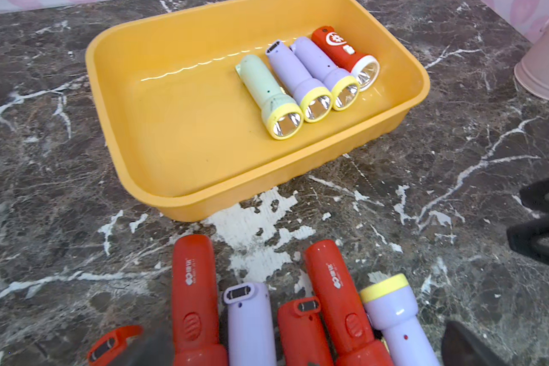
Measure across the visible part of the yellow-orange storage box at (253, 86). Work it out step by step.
Actual size ≈ 35.3 cm
Opposite edges: (106, 142), (391, 34)
Size in pixels = √((391 - 106)² + (142 - 34)²) = 305 px
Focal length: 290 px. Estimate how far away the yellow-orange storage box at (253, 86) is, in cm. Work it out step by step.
Depth = focal length × actual size / size in pixels = 290 × 35.3 / 305 = 33.6 cm
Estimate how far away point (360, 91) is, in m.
0.414
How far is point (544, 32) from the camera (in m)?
0.441
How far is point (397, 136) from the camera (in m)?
0.390
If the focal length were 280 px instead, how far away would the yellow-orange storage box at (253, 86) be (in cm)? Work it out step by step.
Depth = focal length × actual size / size in pixels = 280 × 35.3 / 305 = 32.4 cm
